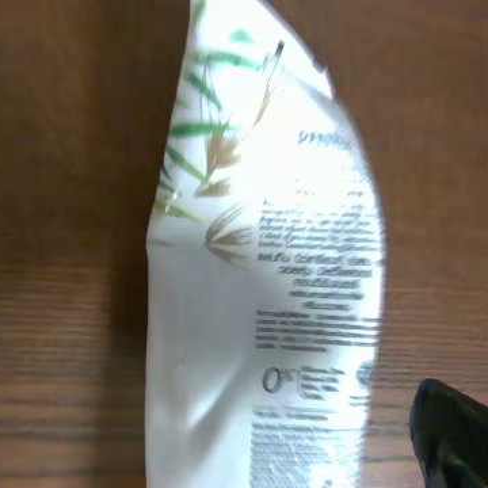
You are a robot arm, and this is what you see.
Relative to the gripper, the packet is on the right.
From the viewpoint of this photo, the packet is 109 mm away.
